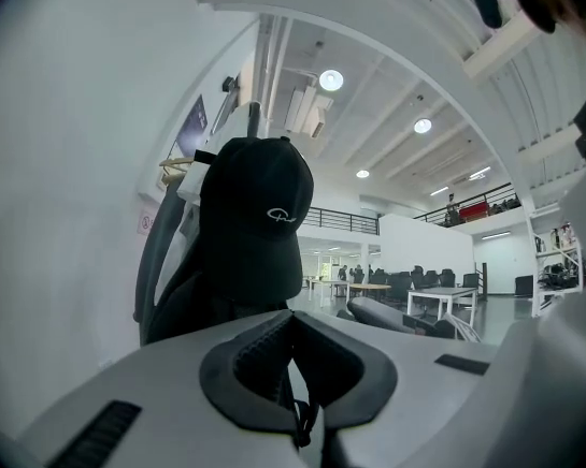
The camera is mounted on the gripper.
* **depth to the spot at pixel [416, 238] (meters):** 5.02
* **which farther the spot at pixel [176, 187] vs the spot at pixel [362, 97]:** spot at pixel [362, 97]
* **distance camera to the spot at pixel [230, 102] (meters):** 2.45
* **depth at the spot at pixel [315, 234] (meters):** 6.09
